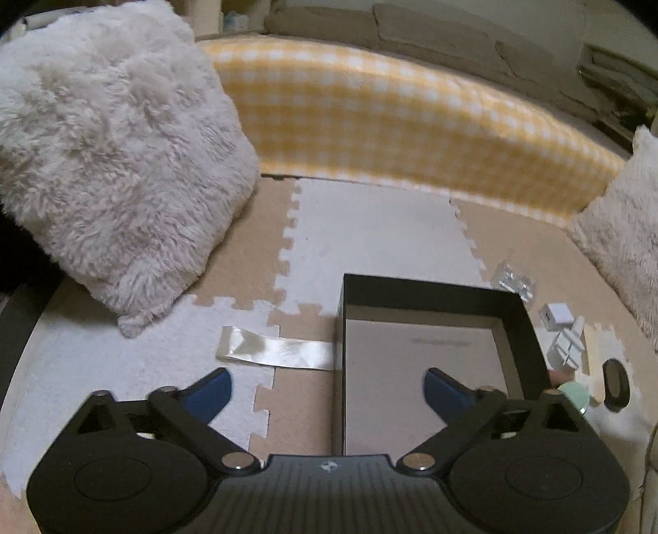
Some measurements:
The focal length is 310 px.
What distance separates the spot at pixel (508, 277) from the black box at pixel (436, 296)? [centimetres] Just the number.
19.7
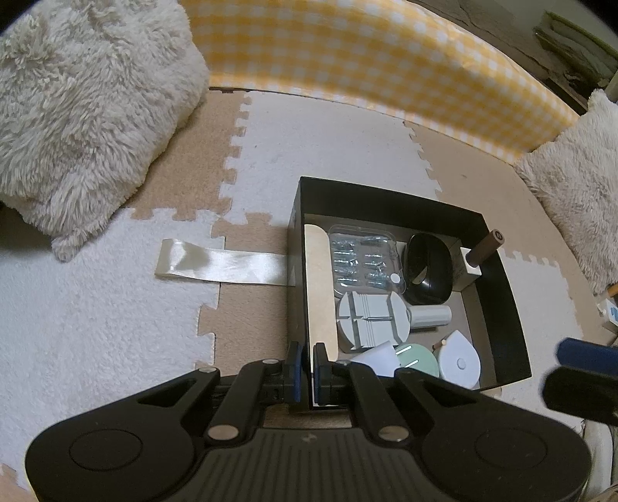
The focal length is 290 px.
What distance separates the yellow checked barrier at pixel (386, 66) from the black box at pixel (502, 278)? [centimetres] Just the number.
37.2
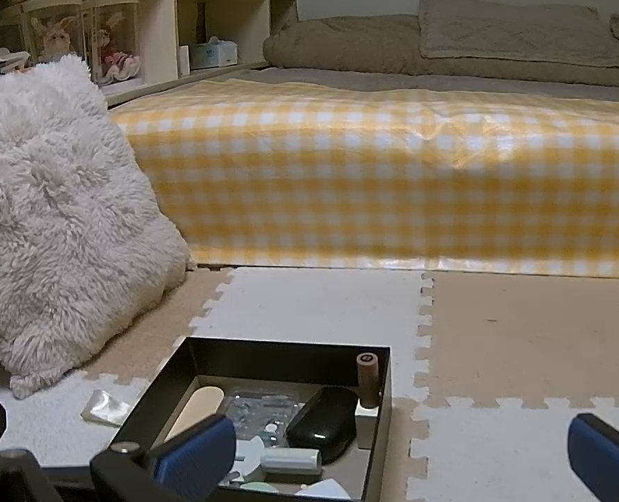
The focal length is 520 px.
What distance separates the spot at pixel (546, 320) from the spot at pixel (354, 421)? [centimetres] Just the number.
29.7
